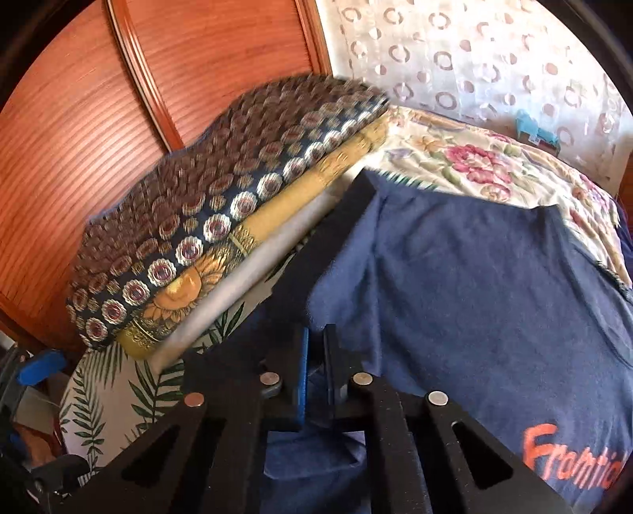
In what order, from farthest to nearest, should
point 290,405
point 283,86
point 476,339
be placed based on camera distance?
point 283,86, point 476,339, point 290,405

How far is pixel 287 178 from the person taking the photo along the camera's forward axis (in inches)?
6.38

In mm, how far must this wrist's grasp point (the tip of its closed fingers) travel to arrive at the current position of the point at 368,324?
30

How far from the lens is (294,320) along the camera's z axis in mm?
125

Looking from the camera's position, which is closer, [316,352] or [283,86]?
[316,352]

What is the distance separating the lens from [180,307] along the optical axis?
0.486 ft

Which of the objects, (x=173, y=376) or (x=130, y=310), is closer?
(x=130, y=310)

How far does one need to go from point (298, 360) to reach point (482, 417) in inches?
4.15

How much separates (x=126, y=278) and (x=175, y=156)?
0.180 meters

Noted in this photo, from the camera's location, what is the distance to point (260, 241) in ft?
0.569

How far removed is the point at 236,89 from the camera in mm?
576

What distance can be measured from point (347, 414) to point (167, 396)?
0.145 m

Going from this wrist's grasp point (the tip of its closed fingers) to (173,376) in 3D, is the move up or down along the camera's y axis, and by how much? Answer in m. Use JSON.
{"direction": "down", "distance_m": 0.041}

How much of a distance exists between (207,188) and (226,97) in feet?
2.157

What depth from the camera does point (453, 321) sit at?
4.81 inches

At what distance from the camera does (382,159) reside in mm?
697

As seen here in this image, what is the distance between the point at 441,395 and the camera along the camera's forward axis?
66 millimetres

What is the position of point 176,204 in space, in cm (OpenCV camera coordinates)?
(-9.6, -4.7, 14.7)

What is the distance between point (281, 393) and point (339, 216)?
0.429ft

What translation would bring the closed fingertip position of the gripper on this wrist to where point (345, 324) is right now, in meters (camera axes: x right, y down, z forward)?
(0.017, -0.007, 0.005)

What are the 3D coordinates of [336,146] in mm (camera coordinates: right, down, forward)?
(18, -101, 179)

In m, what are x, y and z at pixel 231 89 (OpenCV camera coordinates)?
(-0.251, -0.554, 0.561)

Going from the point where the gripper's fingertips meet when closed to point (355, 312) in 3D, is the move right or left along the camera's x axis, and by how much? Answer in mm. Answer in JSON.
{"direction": "right", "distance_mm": 23}

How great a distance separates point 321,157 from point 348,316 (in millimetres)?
120

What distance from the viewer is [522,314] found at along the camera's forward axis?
0.372 ft

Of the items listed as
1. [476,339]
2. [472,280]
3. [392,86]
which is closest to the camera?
[476,339]

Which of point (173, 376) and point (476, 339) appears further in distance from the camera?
point (173, 376)
